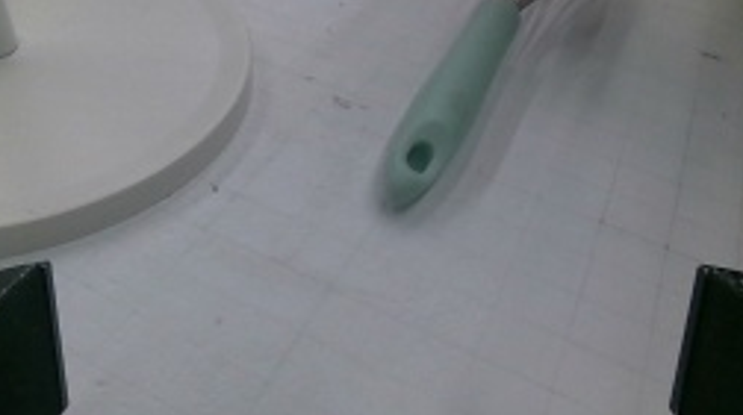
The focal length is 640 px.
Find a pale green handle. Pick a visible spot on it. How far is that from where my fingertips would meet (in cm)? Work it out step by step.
Where the fingertips would meet: pixel (358, 295), depth: about 11.4 cm
Pale green handle: pixel (440, 116), depth: about 23.0 cm
Ahead = object depth - fingertip depth = 23.0 - 11.4 = 11.6 cm
Right of the fingertips: about 4.0 cm
Down from the fingertips: about -5.7 cm
Total distance = sqrt(ahead^2 + right^2 + down^2) = sqrt(11.6^2 + 4.0^2 + (-5.7)^2) = 13.5 cm
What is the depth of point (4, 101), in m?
0.236
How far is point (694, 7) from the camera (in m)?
0.358
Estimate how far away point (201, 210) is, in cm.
22.2
